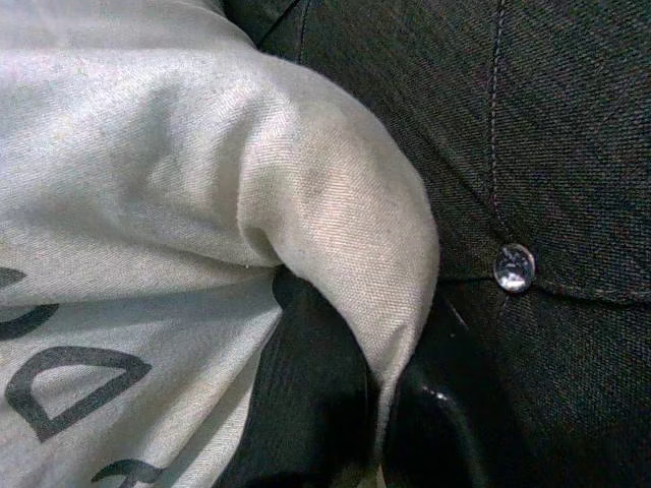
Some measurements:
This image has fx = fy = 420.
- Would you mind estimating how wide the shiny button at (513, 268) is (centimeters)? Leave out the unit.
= 1.2
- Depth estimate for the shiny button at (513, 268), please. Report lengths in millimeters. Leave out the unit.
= 115
